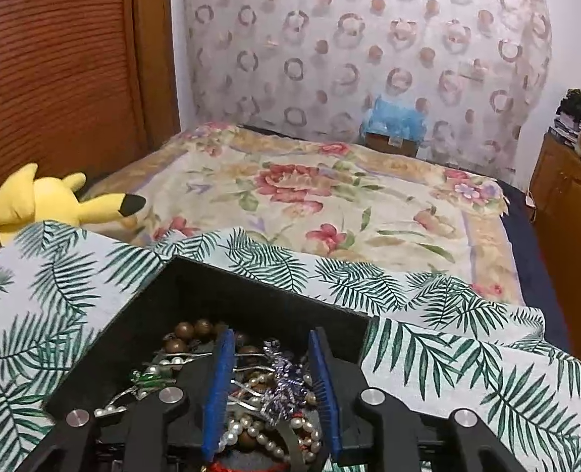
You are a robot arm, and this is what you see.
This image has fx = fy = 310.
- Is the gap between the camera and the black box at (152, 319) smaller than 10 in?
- yes
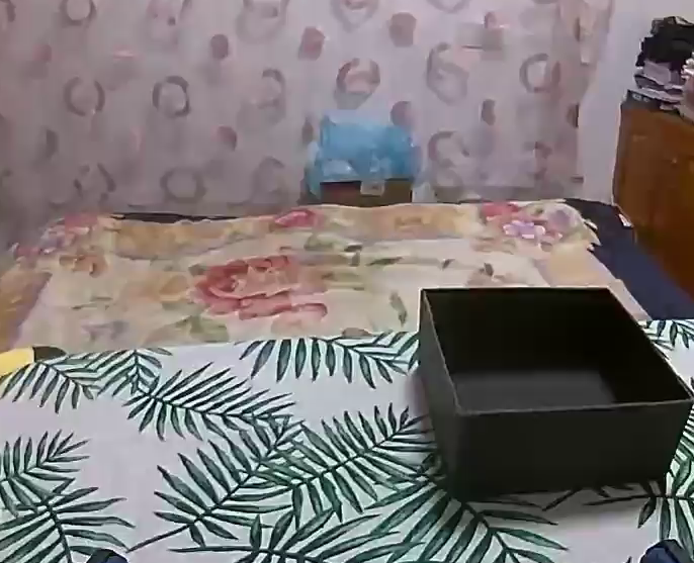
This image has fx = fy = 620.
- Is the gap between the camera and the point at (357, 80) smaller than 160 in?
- yes
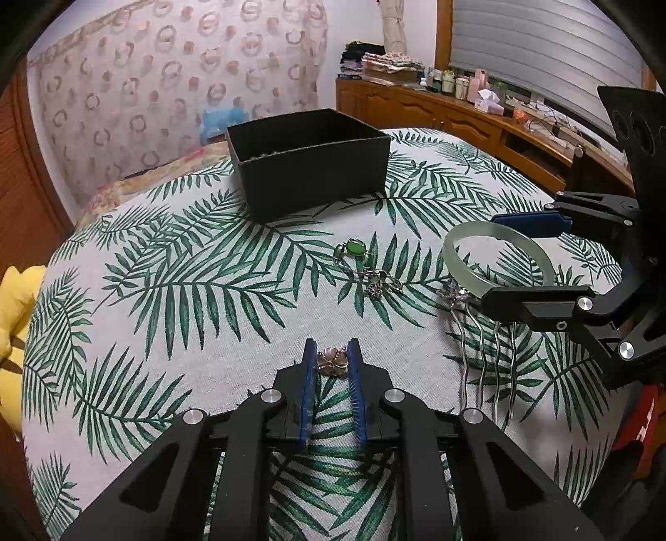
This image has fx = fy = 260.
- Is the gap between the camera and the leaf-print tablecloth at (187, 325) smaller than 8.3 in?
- yes
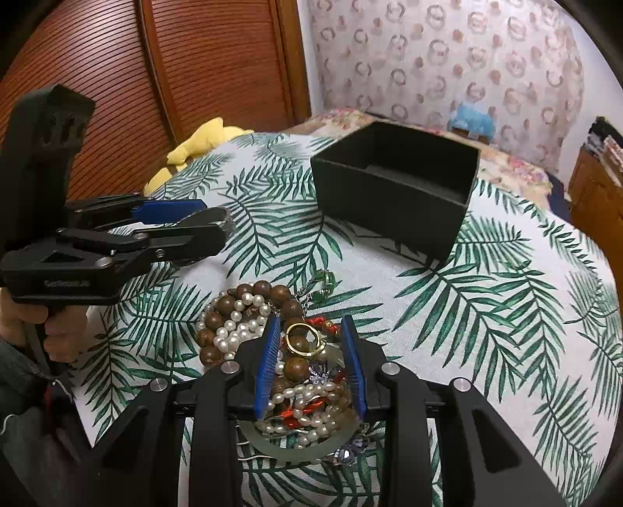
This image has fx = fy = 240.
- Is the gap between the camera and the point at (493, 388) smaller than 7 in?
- yes
